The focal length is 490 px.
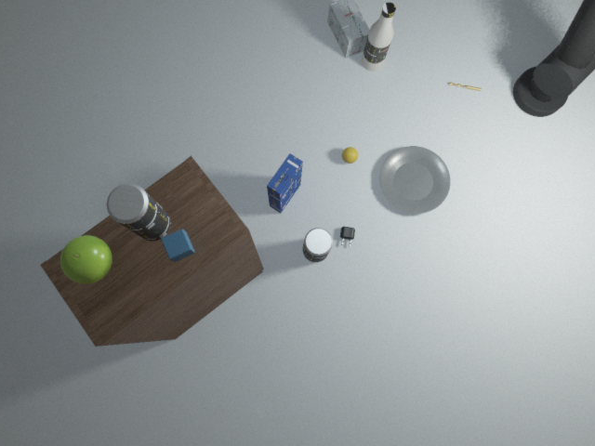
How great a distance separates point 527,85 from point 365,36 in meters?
0.45

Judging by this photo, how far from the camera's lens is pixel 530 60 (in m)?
1.38

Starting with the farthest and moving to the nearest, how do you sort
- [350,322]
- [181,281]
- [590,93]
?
[590,93]
[350,322]
[181,281]

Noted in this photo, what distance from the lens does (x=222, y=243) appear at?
0.74 m

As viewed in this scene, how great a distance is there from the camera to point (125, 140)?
130.3 cm

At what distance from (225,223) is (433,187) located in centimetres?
71.4

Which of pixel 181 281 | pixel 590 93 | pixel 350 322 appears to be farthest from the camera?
pixel 590 93

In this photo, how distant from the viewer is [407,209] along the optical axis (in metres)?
1.26

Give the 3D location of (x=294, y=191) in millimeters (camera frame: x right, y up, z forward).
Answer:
(-9, 79, 1255)

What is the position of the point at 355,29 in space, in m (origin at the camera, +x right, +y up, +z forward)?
(0.151, 0.505, 1.296)

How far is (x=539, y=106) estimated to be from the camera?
1310 millimetres

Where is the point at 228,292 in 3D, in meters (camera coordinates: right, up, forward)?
(-0.159, -0.159, 1.127)

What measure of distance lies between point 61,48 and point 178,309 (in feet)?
2.99

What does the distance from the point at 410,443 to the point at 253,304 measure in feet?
1.61

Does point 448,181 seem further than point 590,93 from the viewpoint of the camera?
No

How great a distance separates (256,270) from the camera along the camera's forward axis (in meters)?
1.14

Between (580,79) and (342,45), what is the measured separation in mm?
582

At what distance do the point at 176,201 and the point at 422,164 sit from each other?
758mm

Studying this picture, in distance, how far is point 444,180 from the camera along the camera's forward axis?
50.45 inches

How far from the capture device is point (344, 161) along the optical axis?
128.3 centimetres

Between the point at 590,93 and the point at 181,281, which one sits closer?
the point at 181,281

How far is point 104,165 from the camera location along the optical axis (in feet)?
4.22
